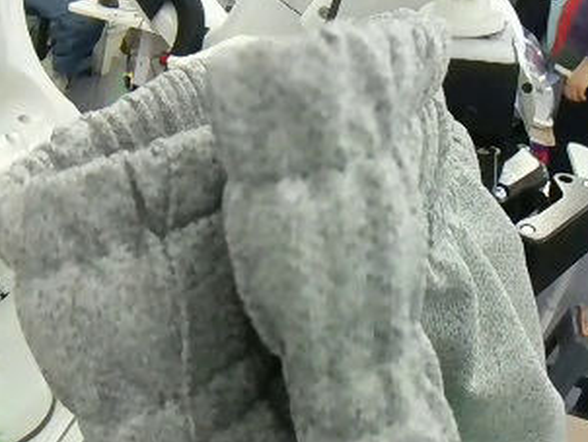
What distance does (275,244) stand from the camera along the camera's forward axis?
0.247 feet

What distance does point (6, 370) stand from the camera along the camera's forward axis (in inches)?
30.54

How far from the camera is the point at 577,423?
0.849 metres

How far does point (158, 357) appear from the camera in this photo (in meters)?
0.081

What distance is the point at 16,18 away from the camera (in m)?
0.652

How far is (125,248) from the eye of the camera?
7.9cm

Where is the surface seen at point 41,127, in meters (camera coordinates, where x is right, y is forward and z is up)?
(-0.267, 0.712, 0.100)

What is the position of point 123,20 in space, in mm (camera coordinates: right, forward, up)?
(-564, 2202, 648)

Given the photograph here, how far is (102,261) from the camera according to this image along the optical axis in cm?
7.9

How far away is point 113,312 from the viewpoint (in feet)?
0.260

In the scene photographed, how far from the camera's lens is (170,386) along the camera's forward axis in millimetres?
82
